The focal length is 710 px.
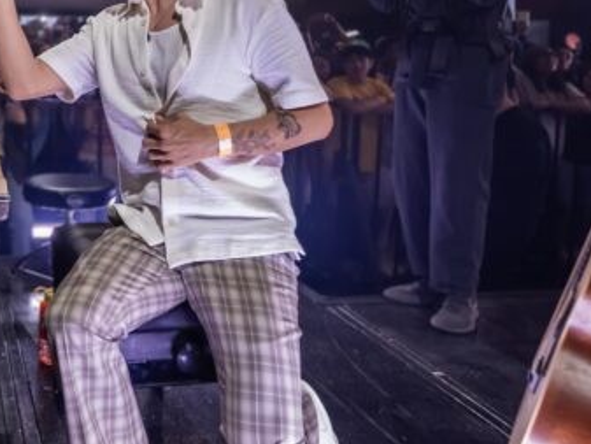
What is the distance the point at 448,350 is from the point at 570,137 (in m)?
3.00

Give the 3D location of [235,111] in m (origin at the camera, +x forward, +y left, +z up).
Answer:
(2.08, 0.18, 0.33)

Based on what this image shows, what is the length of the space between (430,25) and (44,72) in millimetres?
2327

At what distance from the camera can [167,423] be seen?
110 inches

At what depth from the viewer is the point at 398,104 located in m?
4.16

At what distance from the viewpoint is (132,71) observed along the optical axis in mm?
2117

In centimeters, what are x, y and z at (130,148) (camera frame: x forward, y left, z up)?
(213, 51, 23)

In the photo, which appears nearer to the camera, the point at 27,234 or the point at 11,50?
the point at 11,50

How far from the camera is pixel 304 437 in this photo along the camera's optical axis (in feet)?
6.76

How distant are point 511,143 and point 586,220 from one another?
86 centimetres

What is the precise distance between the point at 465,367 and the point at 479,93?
4.58 ft

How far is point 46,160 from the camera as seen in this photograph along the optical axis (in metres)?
5.50

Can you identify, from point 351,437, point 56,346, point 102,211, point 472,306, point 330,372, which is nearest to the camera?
point 56,346

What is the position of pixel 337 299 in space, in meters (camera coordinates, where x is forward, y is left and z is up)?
(4.31, -0.23, -0.45)

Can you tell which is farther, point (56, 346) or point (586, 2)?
point (586, 2)

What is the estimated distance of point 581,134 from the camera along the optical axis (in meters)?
6.04

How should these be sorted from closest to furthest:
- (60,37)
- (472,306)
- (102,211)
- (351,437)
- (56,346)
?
(56,346) < (351,437) < (472,306) < (102,211) < (60,37)

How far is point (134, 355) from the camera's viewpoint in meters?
2.01

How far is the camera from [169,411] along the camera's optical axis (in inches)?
114

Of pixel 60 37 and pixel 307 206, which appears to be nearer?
pixel 307 206

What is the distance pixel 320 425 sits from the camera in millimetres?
2247

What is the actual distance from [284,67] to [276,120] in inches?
6.3

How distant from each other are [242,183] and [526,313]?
2799mm
